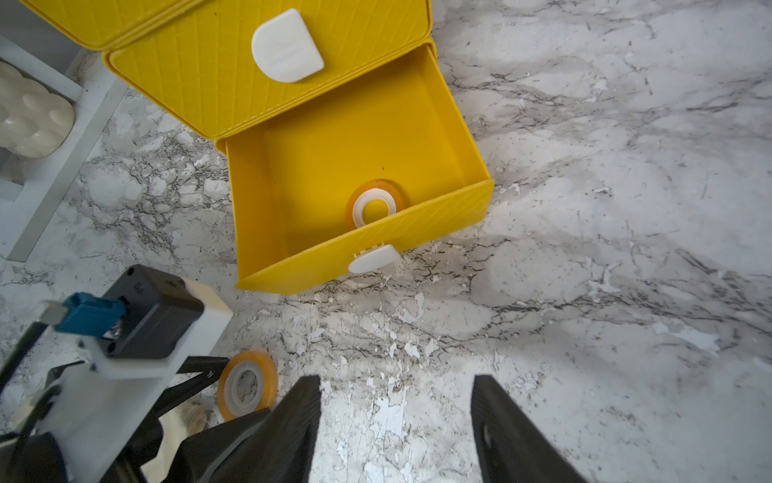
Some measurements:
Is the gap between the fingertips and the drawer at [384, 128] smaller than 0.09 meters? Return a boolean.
false

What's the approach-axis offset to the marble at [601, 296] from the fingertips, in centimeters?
roughly 8.9 centimeters

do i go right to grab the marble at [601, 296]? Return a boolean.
true

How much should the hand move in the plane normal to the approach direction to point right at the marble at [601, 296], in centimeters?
right by 14.6 centimeters and down by 2.7 centimeters

